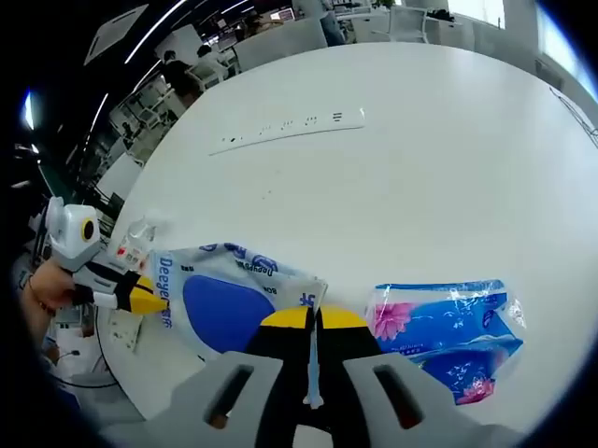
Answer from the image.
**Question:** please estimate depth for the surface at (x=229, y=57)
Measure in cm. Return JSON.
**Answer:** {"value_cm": 215.6}

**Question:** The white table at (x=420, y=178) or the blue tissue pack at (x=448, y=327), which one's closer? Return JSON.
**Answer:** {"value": "blue tissue pack"}

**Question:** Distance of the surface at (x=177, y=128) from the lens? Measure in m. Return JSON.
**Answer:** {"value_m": 0.574}

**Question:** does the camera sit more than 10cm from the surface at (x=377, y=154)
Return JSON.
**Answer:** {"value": true}

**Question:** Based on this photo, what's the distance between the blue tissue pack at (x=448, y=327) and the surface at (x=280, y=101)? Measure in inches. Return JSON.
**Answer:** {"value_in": 17.7}

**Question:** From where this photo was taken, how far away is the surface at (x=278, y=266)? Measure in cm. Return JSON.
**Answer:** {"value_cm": 13.7}

